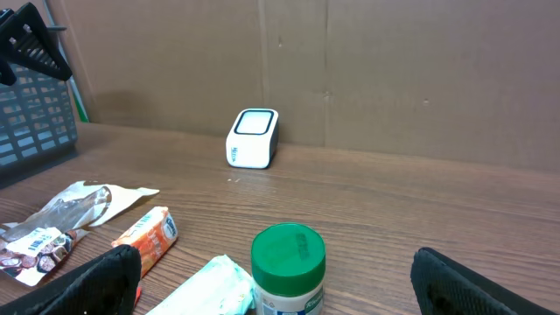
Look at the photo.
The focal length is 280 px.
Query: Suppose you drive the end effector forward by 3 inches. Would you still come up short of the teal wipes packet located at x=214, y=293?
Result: yes
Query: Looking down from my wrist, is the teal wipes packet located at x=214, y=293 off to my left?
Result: yes
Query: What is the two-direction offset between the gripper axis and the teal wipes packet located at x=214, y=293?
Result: 2.4 inches to the left, 6.2 inches down
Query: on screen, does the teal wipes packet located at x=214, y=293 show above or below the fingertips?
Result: below
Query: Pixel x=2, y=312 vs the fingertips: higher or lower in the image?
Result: lower
